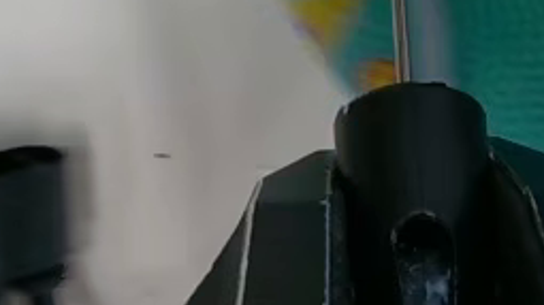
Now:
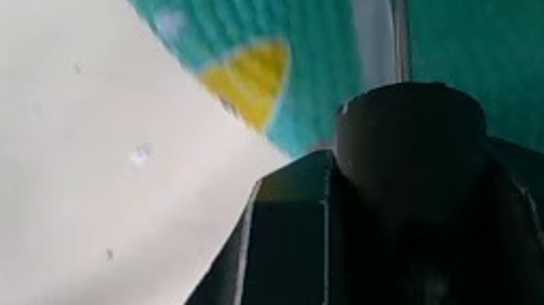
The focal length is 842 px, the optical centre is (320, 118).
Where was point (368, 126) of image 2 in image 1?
on the gripper
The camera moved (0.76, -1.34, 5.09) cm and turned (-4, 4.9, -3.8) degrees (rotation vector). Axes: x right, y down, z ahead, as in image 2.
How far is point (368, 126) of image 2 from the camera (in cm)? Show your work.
Match in image 1: it moves with the camera, so can't triangulate
Depth ≈ 8.9 cm
